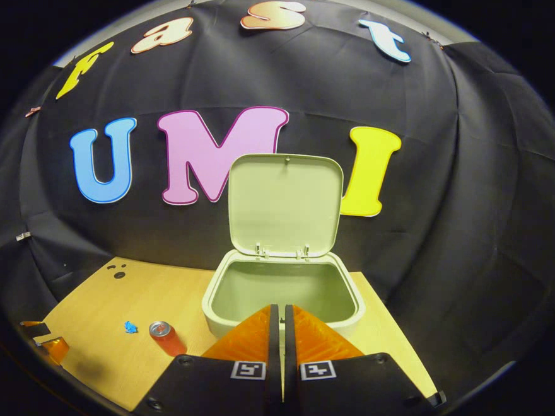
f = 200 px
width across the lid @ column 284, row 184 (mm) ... 180
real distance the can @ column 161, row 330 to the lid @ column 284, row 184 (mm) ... 414
